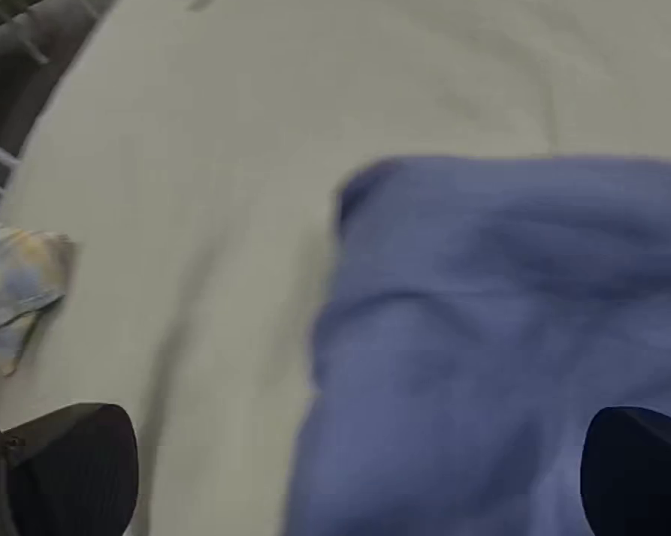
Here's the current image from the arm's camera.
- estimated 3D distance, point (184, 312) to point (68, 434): 13.9 cm
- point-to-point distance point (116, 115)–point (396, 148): 22.0 cm
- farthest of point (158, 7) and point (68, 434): point (158, 7)
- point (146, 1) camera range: 34.8 cm
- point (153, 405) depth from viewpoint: 19.3 cm
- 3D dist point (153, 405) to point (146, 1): 38.3 cm
